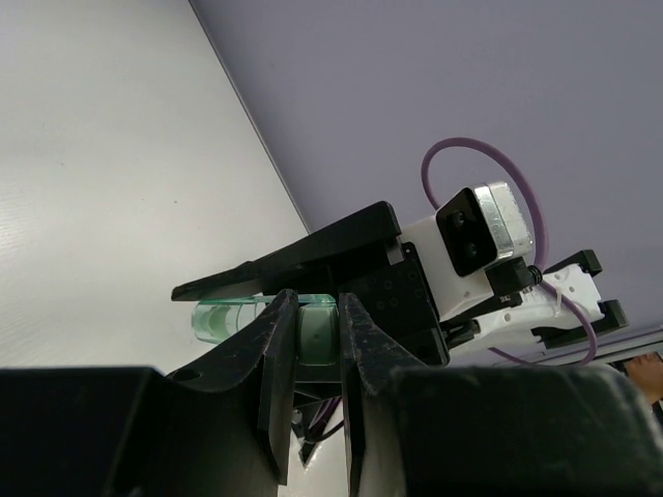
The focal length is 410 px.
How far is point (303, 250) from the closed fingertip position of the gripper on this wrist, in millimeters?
72

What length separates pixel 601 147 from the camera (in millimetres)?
677

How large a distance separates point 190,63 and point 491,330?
0.63 meters

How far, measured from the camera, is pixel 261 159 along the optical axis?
0.77 meters

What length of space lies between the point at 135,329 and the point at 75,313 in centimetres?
6.1

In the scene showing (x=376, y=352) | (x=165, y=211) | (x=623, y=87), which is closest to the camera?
(x=376, y=352)

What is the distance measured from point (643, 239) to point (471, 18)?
19.08 inches

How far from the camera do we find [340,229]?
225mm

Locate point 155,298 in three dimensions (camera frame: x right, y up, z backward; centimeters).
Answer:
(-19.6, -4.9, -44.3)

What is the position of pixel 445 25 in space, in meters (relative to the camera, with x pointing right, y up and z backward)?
(0.192, 0.394, -0.690)

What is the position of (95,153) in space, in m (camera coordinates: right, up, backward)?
(-0.264, 0.111, -0.444)

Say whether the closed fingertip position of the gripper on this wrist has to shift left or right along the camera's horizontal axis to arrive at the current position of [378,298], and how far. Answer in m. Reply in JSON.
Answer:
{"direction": "right", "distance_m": 0.031}

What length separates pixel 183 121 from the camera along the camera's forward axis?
1.977 feet

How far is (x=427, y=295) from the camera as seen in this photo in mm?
218

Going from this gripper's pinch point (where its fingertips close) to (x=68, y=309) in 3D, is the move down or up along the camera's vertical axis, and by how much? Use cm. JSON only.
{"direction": "down", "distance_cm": 3.3}

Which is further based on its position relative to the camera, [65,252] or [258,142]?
[258,142]

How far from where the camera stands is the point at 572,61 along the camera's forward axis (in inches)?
25.64

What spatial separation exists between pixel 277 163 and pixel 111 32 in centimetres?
39.0

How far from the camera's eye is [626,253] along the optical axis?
2.351 ft

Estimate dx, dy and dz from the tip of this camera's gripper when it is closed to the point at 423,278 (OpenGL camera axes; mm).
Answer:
(57, 3, -85)

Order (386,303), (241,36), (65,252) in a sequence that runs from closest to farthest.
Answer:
1. (386,303)
2. (65,252)
3. (241,36)

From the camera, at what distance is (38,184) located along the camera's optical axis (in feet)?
1.23

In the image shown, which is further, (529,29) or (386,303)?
(529,29)

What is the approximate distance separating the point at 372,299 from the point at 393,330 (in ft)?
0.07

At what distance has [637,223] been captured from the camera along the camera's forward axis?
2.283 feet

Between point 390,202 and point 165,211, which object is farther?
point 390,202

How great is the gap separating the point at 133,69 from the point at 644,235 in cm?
85.8
